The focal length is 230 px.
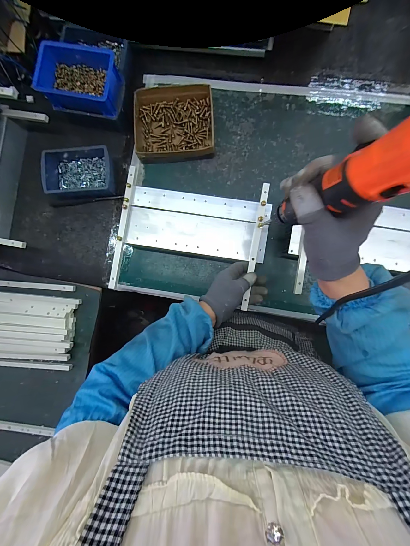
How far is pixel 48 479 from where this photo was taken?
17.6 cm

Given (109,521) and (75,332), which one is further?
(75,332)

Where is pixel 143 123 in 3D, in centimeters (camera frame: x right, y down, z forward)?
(-14.1, -34.4, 51.7)

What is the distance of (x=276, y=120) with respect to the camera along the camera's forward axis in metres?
0.504

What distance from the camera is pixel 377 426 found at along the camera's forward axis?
19.0 cm

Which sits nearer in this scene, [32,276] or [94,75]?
[94,75]

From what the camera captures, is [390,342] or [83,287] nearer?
[390,342]

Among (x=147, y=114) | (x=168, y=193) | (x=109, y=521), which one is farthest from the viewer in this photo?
(x=147, y=114)

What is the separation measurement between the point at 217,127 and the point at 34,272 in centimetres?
54.3

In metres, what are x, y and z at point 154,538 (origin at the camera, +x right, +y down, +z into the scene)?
(-0.030, 0.156, 0.132)

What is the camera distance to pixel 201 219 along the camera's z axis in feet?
1.502

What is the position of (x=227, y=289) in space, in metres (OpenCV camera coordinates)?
(0.039, 0.029, 0.389)

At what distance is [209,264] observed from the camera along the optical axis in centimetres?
50.6

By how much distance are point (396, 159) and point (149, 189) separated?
0.418 meters

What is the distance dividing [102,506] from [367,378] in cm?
30.3

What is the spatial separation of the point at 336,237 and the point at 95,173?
51.8 cm

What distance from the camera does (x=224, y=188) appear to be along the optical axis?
0.512 metres

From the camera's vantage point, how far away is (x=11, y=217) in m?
0.544

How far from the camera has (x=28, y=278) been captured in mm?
531

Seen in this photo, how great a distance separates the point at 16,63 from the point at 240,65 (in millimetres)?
489

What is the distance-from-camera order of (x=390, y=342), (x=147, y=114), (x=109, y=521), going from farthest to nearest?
(x=147, y=114), (x=390, y=342), (x=109, y=521)

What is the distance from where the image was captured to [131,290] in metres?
0.525

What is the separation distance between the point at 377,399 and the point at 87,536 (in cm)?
30.5
